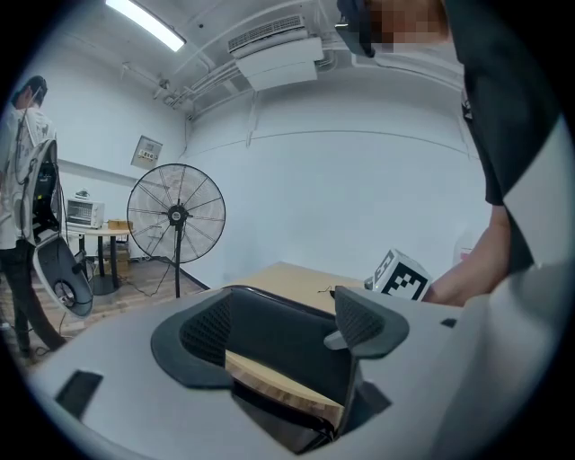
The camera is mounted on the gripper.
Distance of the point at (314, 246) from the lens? 1256 millimeters.
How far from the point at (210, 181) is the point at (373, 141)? 1581 millimeters.
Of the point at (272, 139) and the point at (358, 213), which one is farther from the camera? The point at (272, 139).
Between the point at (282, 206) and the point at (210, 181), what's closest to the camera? The point at (210, 181).
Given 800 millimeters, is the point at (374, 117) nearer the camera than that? No.
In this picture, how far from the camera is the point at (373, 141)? 1100 millimeters.
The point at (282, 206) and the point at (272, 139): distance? 881 millimeters.
